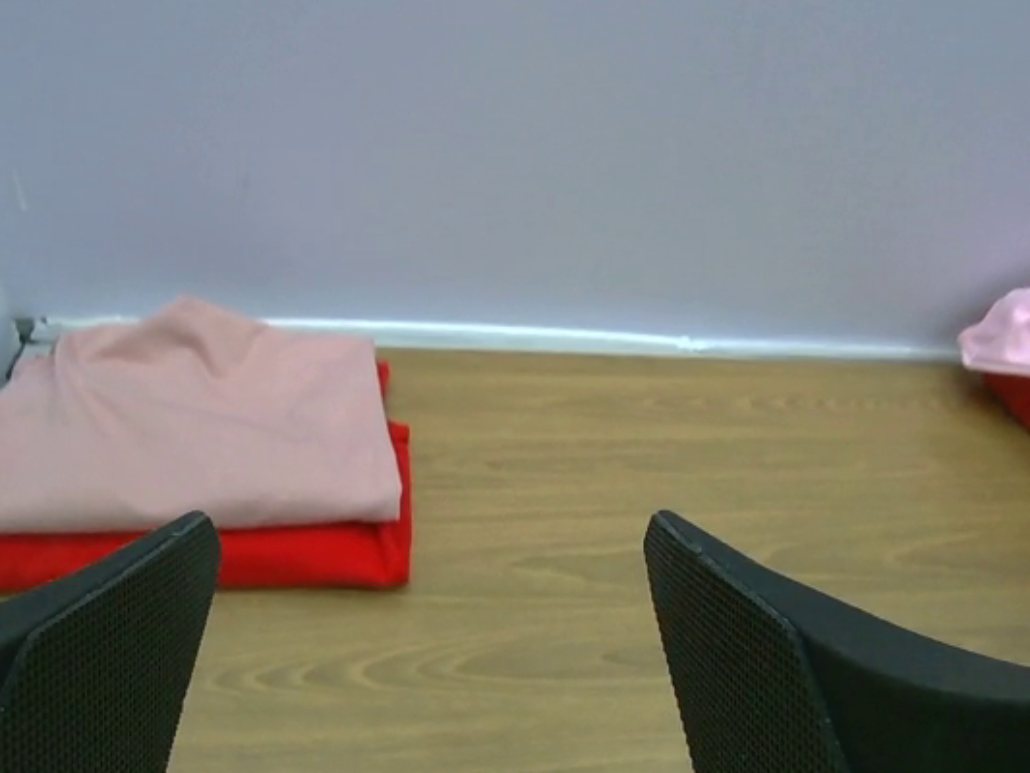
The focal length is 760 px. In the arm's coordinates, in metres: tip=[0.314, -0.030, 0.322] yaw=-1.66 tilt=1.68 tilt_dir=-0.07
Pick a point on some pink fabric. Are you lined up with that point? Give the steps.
Pink fabric: pixel (219, 412)
Spot straight below the gripper: below the picture
Error right in the picture ≈ -0.131 m
Error up in the picture ≈ 0.290 m
Picture right, in the arm's axes = (cos(yaw), sin(yaw)) = (cos(-1.66), sin(-1.66)) = (-0.089, -0.996)
Picture up, in the arm's axes = (-sin(yaw), cos(yaw)) = (0.996, -0.089)
Move = error right · picture right + error up · picture up = -0.131 · (-0.089, -0.996) + 0.290 · (0.996, -0.089) = (0.300, 0.105) m
New position = tip + move = (0.314, -0.030) + (0.300, 0.105) = (0.614, 0.075) m
Distance to move = √(0.300² + 0.105²) = 0.318 m
Lined up (within 0.02 m)? 0.318 ≥ 0.02, so no
